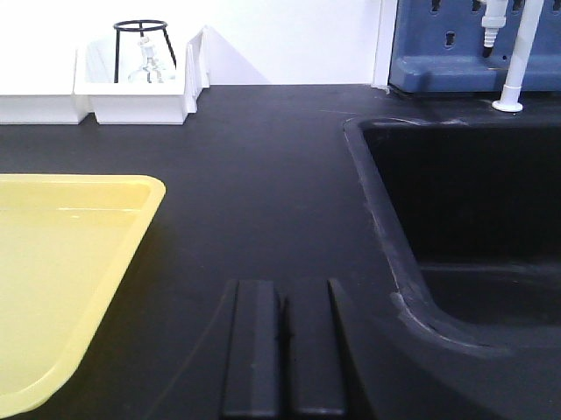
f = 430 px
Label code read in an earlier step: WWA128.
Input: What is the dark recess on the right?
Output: A black sink basin.
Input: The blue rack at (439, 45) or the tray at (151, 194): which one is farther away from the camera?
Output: the blue rack
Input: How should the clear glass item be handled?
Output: Grip it gently and lift it slowly, since glass can break.
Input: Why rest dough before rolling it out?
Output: Resting relaxes the gluten, so the dough rolls out without springing back.
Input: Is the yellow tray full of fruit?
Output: No, the visible part of the yellow tray is empty.
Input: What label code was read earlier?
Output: The label code read earlier was WWA128.
